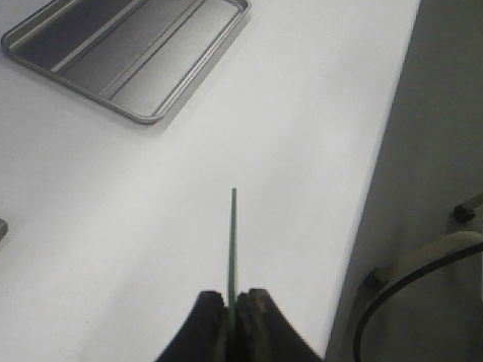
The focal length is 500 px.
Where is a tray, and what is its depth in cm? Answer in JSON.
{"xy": [129, 48], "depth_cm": 45.4}
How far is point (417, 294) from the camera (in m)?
1.378
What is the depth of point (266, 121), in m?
0.448
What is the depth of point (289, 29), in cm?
54.9
